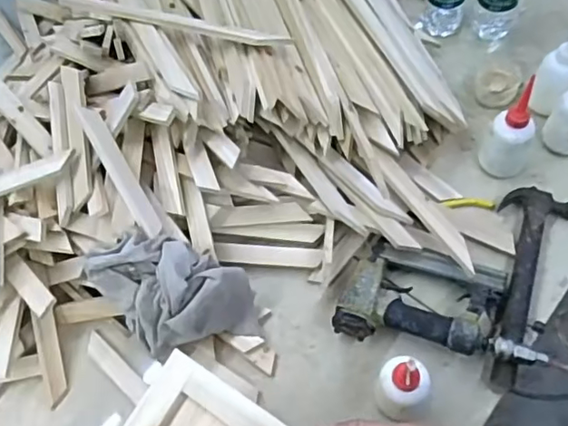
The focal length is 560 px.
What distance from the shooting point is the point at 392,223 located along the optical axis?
29.18 inches

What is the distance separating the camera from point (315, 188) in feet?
2.531

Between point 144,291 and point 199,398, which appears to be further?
point 144,291

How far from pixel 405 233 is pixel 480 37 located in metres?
0.411

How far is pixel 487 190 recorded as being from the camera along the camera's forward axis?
2.635ft

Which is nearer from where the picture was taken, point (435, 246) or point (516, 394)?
point (435, 246)

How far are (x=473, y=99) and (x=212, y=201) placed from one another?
43.4 cm

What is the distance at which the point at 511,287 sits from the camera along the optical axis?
70.8 cm

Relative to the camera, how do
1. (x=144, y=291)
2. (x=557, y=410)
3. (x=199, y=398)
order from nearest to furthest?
(x=199, y=398) → (x=144, y=291) → (x=557, y=410)

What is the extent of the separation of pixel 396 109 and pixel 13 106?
1.710 feet

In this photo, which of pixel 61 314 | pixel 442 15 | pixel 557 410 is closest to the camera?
pixel 61 314

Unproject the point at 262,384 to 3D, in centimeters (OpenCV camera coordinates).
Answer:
(-2.7, 21.8, 70.7)

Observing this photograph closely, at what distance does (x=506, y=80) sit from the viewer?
86.0 cm

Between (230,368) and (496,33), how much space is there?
2.249 ft

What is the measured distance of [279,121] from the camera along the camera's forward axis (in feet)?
2.476

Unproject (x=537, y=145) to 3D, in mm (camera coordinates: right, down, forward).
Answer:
(366, -97, 805)

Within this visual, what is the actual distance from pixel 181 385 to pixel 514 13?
81.7cm

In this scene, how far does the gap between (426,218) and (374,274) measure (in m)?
0.102

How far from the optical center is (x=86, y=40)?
2.719 feet

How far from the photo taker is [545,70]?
796mm

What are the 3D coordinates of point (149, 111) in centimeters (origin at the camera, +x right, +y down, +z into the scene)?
(-17.7, -13.3, 73.1)

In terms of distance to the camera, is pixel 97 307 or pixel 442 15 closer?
pixel 97 307

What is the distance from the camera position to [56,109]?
2.399 feet
